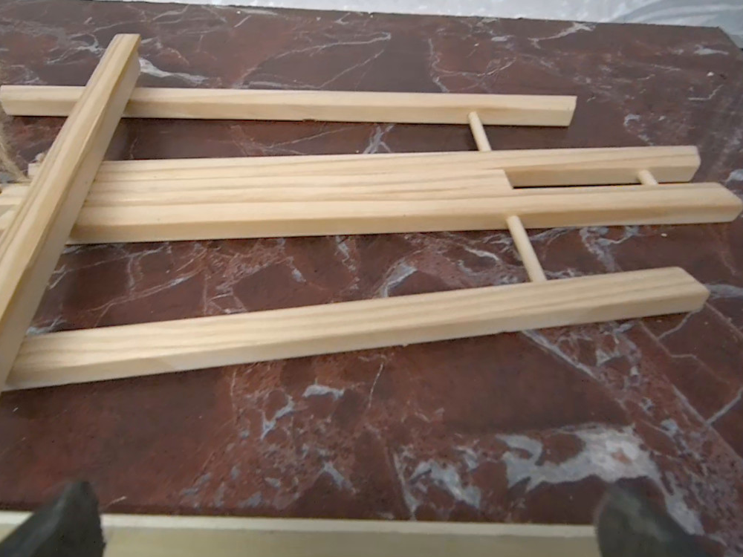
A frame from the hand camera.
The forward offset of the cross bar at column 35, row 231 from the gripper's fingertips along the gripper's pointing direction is 0.105 m.
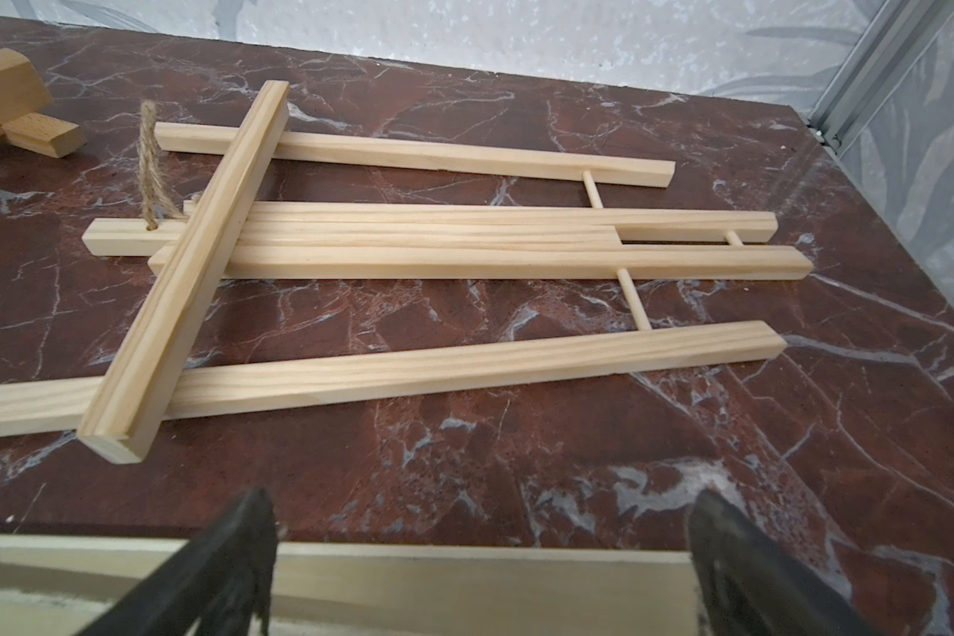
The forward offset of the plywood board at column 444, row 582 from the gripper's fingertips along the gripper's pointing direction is 0.017 m.
